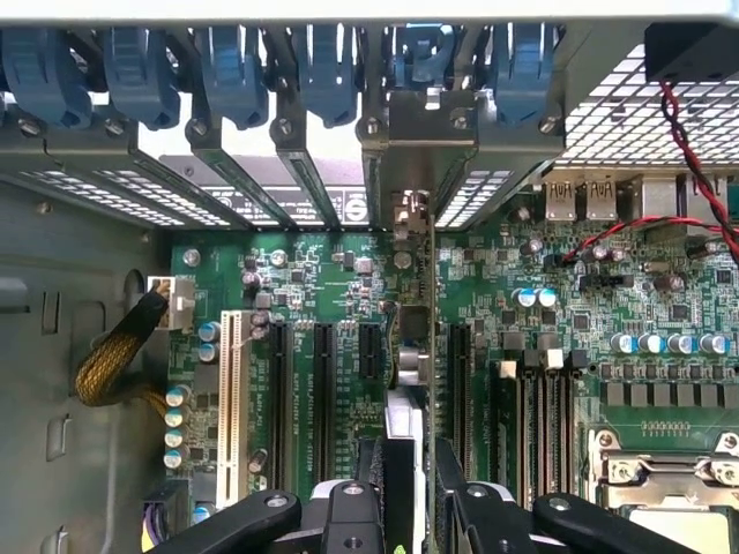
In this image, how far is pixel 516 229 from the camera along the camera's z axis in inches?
8.41

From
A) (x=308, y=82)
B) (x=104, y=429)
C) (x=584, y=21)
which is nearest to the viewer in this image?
(x=584, y=21)

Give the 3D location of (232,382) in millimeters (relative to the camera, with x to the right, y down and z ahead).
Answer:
(-61, 45, 202)

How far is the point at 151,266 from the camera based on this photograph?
0.693 ft

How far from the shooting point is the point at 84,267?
16.6 cm

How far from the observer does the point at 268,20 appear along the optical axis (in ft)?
0.216

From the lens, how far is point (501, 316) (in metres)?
0.212

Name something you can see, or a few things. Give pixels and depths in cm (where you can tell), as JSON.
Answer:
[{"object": "motherboard", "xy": [311, 270], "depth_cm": 21.6}, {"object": "yellow braided cable", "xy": [109, 365]}, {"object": "perforated slot covers", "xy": [92, 191], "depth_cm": 14.1}, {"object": "processor socket", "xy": [674, 502], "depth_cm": 19.9}, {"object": "gpu", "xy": [430, 299]}]

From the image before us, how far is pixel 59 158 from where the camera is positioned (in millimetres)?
111

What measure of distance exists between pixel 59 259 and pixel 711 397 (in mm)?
271

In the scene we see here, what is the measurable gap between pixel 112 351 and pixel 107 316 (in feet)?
0.127

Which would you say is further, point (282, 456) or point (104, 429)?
point (282, 456)

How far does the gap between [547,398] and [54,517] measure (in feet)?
0.642

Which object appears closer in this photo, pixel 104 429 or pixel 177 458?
pixel 104 429

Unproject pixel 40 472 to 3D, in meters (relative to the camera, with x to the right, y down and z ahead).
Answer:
(-0.106, 0.062, 0.145)

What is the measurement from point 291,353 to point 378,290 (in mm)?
50

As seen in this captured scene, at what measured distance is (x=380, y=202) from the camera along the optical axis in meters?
0.159

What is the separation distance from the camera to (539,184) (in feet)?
0.627
